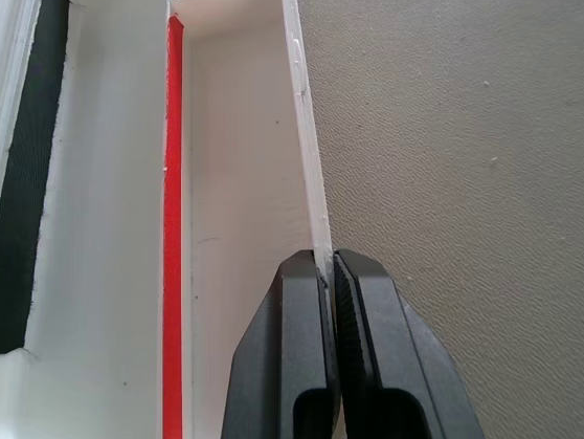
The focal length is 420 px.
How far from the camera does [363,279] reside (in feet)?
0.286

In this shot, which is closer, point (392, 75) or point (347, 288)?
point (347, 288)

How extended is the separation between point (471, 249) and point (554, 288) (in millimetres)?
22

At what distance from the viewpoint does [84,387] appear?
4.60 inches

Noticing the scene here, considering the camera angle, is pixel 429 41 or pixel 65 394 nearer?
pixel 65 394

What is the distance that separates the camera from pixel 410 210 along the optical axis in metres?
0.120

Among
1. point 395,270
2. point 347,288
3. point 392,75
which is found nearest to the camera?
point 347,288

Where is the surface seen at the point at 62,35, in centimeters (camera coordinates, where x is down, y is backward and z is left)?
(-7.1, -16.0, 8.8)

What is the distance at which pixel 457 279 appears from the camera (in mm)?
110

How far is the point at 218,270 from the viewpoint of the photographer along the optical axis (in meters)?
0.125

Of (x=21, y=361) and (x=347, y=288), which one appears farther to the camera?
(x=21, y=361)

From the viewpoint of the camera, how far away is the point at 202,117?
5.82 inches

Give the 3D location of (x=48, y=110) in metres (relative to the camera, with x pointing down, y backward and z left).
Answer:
(-0.038, -0.145, 0.085)

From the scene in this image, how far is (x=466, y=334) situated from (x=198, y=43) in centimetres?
13.9

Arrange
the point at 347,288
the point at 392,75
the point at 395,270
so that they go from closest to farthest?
the point at 347,288, the point at 395,270, the point at 392,75

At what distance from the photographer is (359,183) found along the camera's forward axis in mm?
126

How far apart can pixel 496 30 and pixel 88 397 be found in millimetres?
178

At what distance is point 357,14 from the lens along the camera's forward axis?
0.158 meters

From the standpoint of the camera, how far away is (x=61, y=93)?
0.152m

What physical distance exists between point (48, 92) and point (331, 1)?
109mm

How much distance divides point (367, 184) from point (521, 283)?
50 mm

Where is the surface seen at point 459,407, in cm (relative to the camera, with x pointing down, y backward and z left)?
(2.7, -5.8, -2.4)
